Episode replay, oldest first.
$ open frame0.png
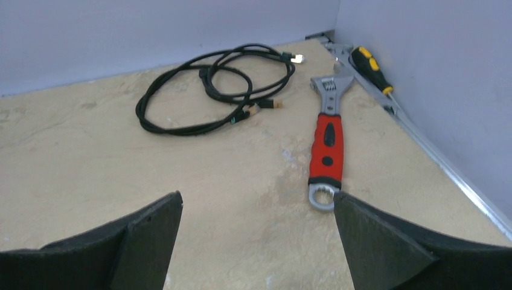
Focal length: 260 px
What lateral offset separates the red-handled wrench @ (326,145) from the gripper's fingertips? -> 0.077 m right
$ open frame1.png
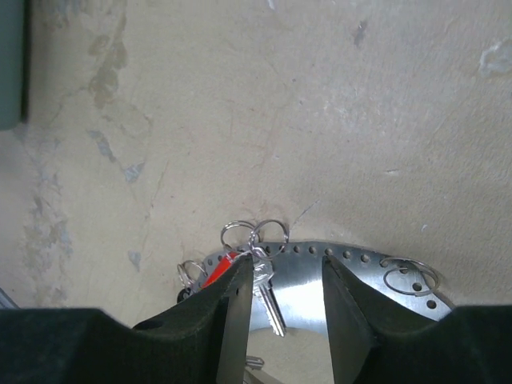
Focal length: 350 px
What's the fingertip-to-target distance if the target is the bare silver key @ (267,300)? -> 0.071 m
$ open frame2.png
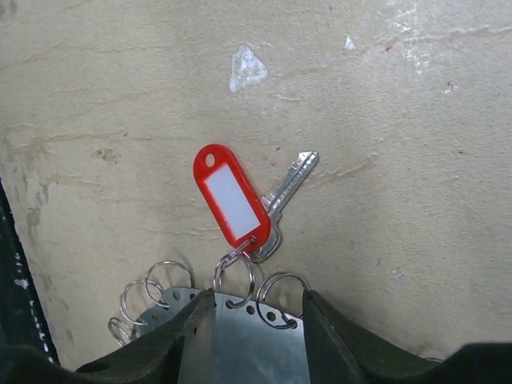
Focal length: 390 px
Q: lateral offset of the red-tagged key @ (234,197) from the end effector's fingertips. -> 0.011 m left
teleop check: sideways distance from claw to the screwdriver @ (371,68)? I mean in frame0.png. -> 0.182 m right
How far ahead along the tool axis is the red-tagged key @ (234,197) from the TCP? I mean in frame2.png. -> 0.035 m
